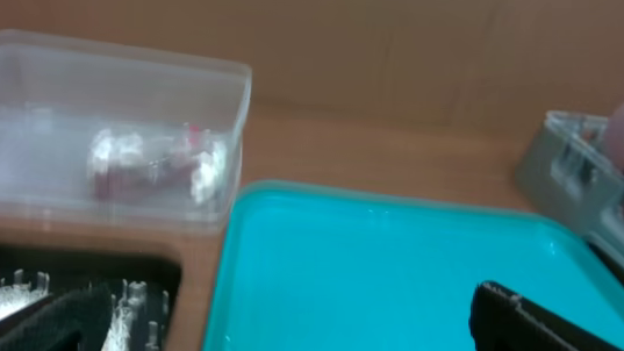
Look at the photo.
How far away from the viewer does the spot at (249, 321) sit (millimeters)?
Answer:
309 mm
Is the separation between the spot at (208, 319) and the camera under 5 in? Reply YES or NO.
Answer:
NO
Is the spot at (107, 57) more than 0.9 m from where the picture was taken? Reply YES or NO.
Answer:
NO
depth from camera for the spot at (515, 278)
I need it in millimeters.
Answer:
408 mm
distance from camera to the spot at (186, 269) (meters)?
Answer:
0.340 m
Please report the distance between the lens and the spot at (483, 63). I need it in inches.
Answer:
24.5 in
